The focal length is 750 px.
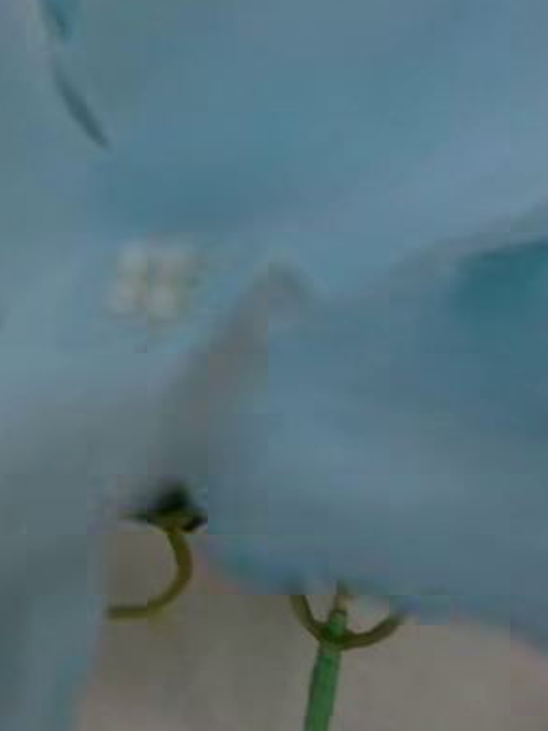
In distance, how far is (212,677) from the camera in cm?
15.4

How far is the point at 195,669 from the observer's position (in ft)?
0.51

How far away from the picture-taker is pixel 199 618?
5.98 inches

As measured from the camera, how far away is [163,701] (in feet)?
0.51
